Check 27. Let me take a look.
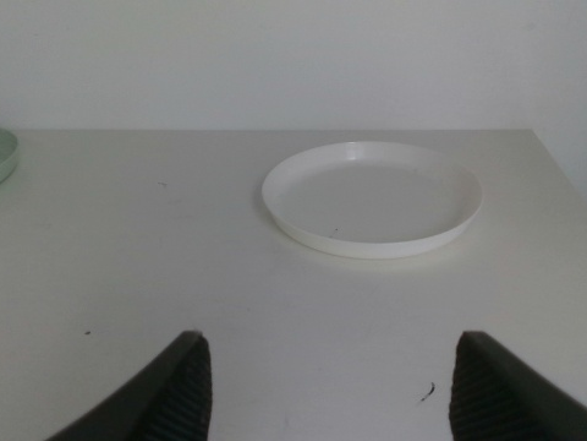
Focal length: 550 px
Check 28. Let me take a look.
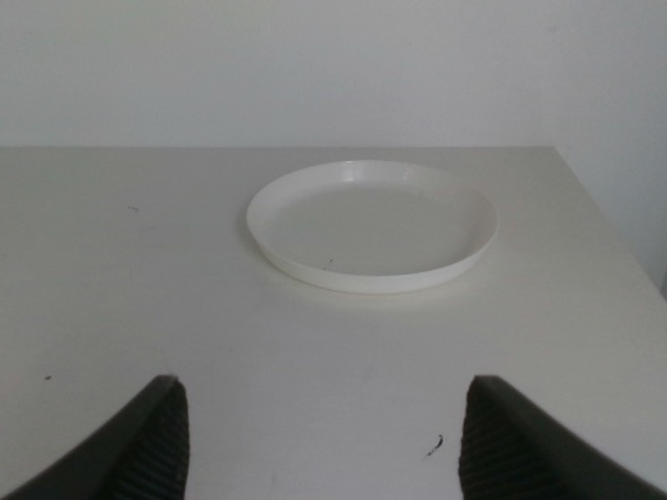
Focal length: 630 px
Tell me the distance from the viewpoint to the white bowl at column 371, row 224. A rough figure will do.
19 inches
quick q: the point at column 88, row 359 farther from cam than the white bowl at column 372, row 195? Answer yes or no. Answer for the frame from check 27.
no
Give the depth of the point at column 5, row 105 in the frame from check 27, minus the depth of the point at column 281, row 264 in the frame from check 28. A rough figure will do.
9 inches
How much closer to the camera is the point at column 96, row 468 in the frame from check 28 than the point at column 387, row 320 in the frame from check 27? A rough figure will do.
11 inches
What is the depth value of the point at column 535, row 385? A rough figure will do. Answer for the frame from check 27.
4 inches
